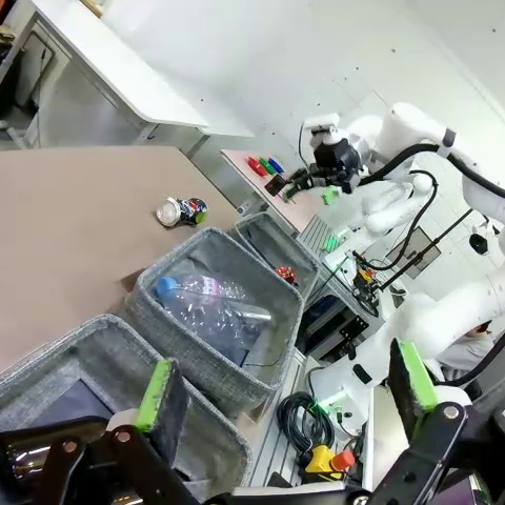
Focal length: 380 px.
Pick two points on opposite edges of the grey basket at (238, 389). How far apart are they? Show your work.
Actual span ≈ 23.3 cm
Edges: (161, 258), (285, 375)
Apparent span = √((285 - 161)² + (375 - 258)²) = 170 px
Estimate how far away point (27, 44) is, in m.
1.657
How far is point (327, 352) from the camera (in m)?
2.186
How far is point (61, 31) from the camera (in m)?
1.086
